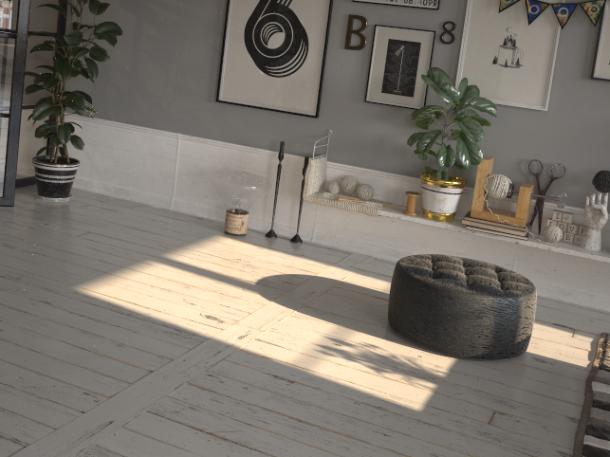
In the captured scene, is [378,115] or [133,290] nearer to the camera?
[133,290]

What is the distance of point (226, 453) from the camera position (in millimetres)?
3020

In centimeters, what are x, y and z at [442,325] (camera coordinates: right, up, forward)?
(66, -46, 418)

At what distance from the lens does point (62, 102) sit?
5.80m

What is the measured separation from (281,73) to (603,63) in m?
2.12

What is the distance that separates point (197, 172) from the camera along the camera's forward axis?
20.7 feet

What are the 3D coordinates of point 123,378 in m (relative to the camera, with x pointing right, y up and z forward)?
(-0.74, -0.61, 3.48)

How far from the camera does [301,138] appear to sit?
19.5ft

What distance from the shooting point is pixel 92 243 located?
528 cm

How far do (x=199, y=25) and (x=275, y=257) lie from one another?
1.89m

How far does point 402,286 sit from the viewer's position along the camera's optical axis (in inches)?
171

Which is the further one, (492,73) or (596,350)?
(492,73)

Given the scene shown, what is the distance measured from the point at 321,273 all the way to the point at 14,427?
8.61 ft

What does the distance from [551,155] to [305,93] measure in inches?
66.4

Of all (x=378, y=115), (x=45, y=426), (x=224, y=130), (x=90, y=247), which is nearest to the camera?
(x=45, y=426)

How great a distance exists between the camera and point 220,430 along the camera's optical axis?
3.17m

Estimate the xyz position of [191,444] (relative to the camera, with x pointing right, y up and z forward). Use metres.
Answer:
(-0.40, -0.75, 3.05)

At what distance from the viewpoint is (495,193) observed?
5.24m

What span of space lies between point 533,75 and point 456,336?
1.96 metres

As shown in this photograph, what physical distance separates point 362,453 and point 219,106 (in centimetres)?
354

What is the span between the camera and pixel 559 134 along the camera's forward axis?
5305mm

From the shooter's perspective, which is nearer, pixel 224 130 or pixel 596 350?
pixel 596 350

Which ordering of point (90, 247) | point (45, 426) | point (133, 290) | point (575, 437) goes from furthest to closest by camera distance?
point (90, 247) → point (133, 290) → point (575, 437) → point (45, 426)
